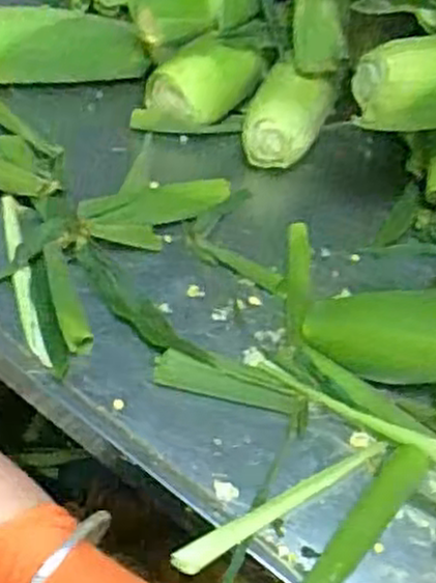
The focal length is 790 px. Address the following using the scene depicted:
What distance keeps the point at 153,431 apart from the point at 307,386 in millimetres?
130

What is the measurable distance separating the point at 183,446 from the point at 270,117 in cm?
34.6

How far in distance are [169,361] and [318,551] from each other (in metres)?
0.197

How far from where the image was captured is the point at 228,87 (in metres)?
0.826

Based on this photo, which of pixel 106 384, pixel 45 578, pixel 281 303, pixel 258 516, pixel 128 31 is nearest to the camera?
pixel 45 578

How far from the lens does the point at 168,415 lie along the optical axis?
2.079ft

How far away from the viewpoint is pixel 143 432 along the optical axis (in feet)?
2.046

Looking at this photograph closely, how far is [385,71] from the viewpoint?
66.6cm

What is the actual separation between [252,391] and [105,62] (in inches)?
16.92

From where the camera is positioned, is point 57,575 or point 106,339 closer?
point 57,575

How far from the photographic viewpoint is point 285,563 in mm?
557

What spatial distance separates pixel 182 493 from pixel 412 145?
411 millimetres

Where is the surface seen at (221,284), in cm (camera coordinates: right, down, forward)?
(0.2, -0.5, 72.0)

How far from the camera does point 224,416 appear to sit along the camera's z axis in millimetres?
633

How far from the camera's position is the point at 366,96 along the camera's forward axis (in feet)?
2.215

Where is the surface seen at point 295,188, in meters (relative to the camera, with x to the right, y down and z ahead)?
(0.077, -0.101, 0.818)

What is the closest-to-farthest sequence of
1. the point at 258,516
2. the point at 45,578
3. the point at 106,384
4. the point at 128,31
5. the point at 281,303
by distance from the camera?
the point at 45,578 < the point at 258,516 < the point at 106,384 < the point at 281,303 < the point at 128,31

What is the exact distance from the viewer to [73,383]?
0.639 meters

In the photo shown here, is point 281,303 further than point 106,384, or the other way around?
point 281,303

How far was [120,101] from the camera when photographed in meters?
0.881

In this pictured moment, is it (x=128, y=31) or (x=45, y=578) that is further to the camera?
(x=128, y=31)

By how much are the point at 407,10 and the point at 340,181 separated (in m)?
0.175

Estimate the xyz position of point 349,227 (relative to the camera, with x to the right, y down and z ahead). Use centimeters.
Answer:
(12.4, -5.8, 77.6)
